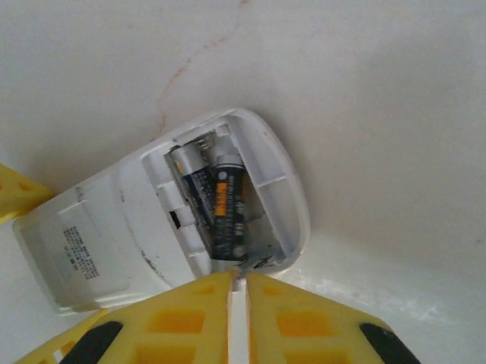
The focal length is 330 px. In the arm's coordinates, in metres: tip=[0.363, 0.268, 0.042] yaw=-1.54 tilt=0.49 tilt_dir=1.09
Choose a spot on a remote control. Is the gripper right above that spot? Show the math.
Remote control: at (96, 229)
Going straight down, the gripper lands at: (261, 259)
Gap right in the picture: about -0.068 m
Gap up in the picture: about 0.002 m
Picture right, in the arm's axes = (cos(yaw), sin(yaw)) = (cos(-1.54), sin(-1.54)) = (0.031, -1.000)
Picture up, in the arm's axes = (-sin(yaw), cos(yaw)) = (1.000, 0.031)
Move = gap right * picture right + gap up * picture up = -0.068 * (0.031, -1.000) + 0.002 * (1.000, 0.031) = (0.000, 0.068) m
New position = tip + move = (0.363, 0.268) + (0.000, 0.068) = (0.363, 0.336) m
Length of the move = sqrt(0.000^2 + 0.068^2) = 0.068 m
Lined up (within 0.02 m)? 0.068 >= 0.02, so no
